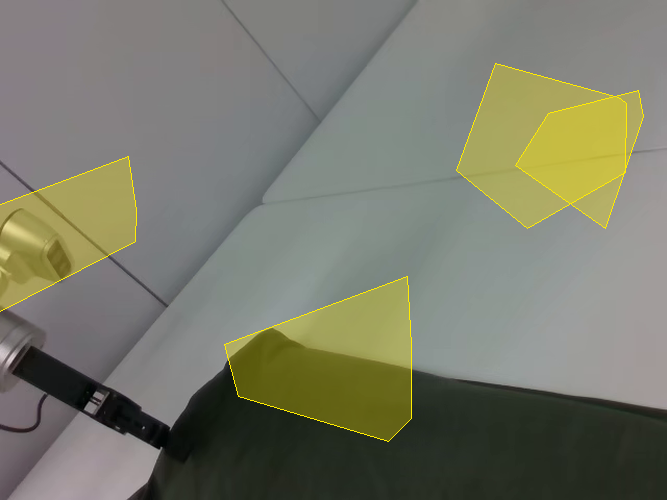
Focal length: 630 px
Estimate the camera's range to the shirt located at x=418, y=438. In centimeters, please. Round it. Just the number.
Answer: 39
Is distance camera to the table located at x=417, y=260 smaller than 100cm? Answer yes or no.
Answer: yes
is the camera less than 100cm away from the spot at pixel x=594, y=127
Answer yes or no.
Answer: yes
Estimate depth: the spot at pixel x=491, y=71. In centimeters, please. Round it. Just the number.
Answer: 74
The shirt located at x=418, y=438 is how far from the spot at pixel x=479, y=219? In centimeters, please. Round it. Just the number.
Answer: 22
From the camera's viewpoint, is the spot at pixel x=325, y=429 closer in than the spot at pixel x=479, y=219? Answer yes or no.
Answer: yes
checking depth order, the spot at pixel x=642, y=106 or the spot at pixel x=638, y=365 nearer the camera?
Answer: spot at pixel x=638, y=365
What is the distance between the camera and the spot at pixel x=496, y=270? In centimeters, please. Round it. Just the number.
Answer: 48
